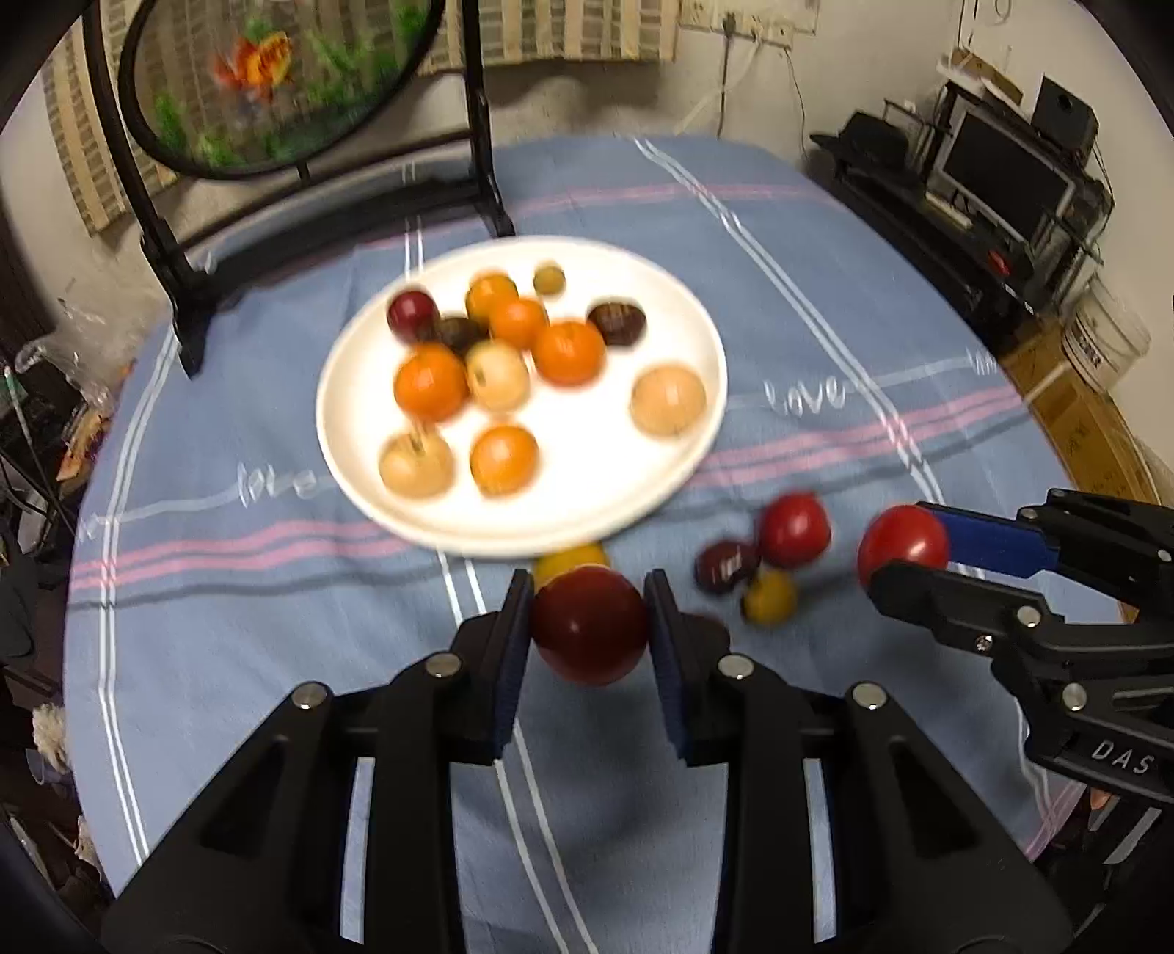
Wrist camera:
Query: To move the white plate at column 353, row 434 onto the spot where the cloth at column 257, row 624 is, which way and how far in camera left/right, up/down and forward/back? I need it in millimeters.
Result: Left by 47 mm, down by 110 mm and back by 51 mm
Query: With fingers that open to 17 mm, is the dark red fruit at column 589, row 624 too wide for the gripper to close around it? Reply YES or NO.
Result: YES
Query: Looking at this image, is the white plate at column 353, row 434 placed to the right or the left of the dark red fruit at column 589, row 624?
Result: Left
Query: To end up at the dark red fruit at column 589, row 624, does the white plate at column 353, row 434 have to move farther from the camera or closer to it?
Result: Closer
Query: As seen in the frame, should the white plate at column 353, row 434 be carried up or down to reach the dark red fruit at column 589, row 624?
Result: Down
